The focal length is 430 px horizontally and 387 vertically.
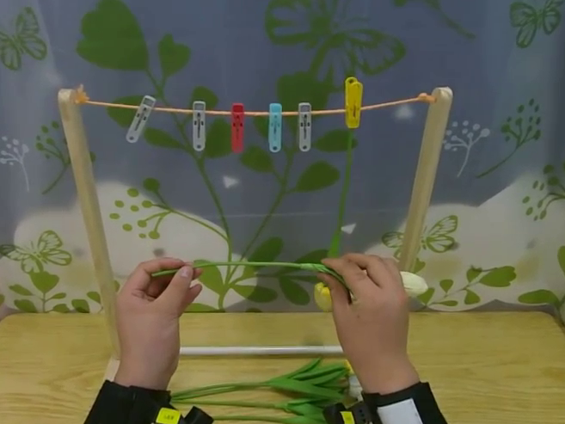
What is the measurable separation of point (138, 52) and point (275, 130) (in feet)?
0.639

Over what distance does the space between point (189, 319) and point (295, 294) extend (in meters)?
0.196

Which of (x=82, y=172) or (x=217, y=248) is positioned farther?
(x=217, y=248)

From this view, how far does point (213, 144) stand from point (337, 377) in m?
0.416

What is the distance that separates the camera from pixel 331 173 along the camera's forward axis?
2.057 ft

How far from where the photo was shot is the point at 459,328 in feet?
2.508

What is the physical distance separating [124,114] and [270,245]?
307mm

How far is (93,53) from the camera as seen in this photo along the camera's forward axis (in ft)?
1.653

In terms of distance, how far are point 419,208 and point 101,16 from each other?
444 mm

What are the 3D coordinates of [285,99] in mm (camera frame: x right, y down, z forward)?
(3, -157, 550)

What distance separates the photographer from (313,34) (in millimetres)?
512

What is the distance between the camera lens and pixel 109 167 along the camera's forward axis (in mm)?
593

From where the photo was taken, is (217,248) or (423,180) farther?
(217,248)

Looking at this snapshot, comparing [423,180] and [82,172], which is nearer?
[82,172]

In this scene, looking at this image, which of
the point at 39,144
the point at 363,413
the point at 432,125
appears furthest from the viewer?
the point at 39,144

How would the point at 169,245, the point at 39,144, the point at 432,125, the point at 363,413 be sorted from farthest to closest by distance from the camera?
the point at 169,245
the point at 39,144
the point at 432,125
the point at 363,413

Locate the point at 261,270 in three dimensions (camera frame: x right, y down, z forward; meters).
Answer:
(-0.035, 0.109, 0.713)

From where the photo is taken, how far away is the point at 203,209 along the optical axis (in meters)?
0.635

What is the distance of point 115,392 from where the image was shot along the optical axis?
1.328 ft

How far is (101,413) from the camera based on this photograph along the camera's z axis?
1.304ft

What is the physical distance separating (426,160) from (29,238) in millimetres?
588

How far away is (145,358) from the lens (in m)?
0.420

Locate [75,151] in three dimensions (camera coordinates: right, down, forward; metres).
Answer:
(-0.222, -0.072, 0.456)
